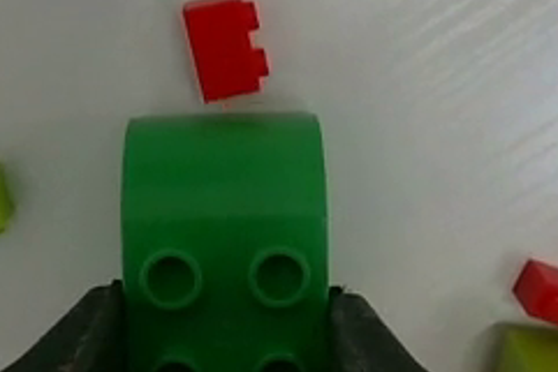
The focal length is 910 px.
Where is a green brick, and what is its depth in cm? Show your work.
Location: (225, 190)
Edges: (123, 269), (327, 269)
Size in the image = 327 - 123 = 204 px
Physical size ≈ 3.1 cm
Depth = focal length · physical size / size in the image = 910 · 3.1 / 204 = 13.8 cm
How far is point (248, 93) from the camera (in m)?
0.151
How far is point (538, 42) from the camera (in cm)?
15.4
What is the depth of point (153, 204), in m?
0.140
